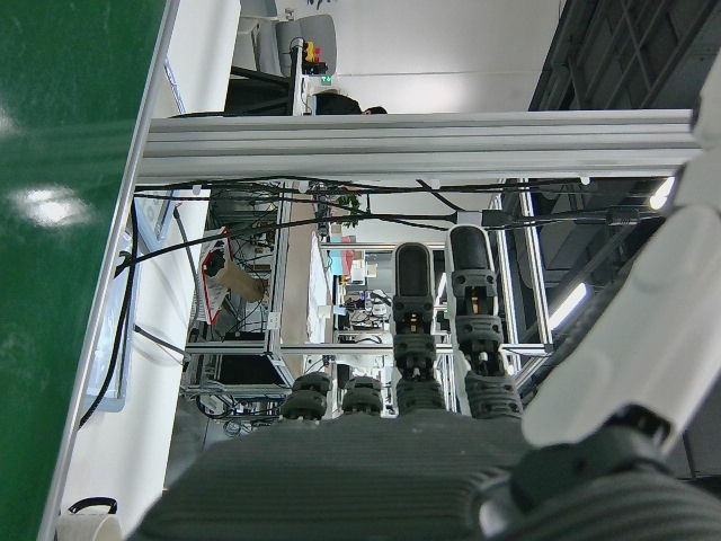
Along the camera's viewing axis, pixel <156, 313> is 999 mm out.
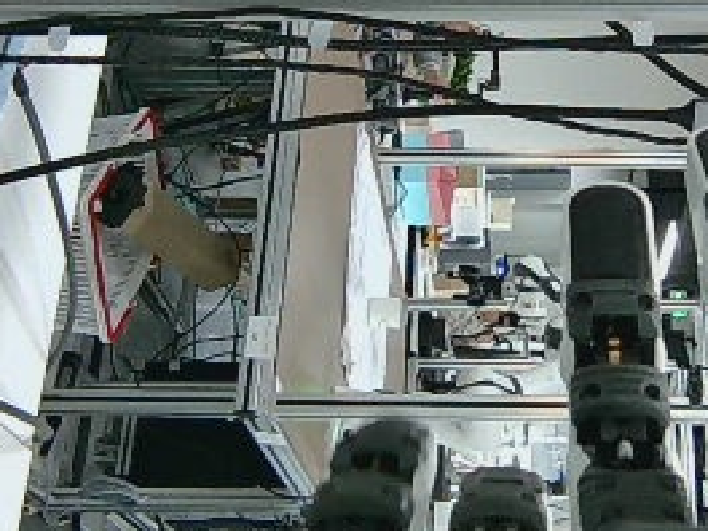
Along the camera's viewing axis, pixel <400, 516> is 197 mm out.
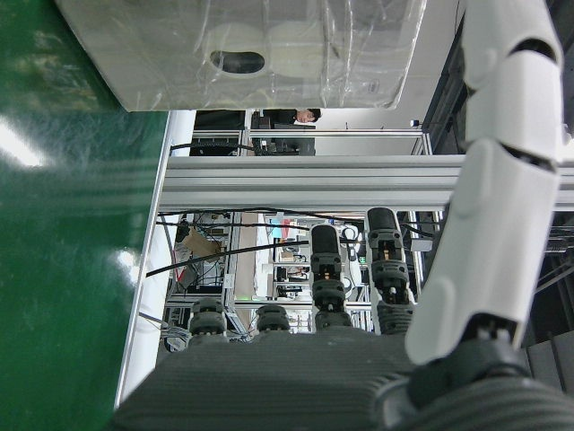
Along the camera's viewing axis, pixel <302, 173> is 466 mm out.
